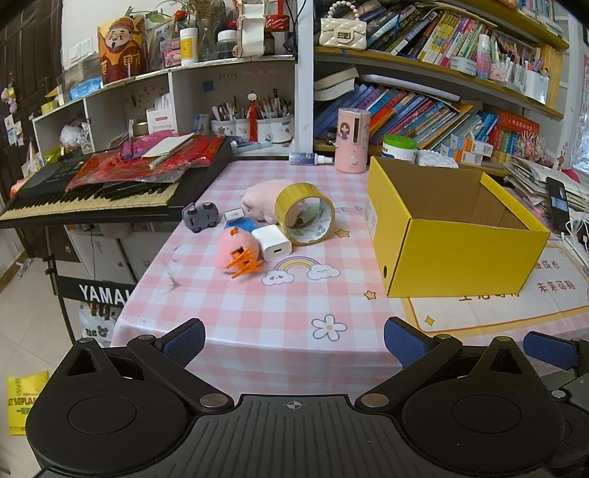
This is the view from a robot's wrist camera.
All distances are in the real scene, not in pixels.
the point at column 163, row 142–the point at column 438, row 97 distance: 855 millimetres
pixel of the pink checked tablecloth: column 258, row 313
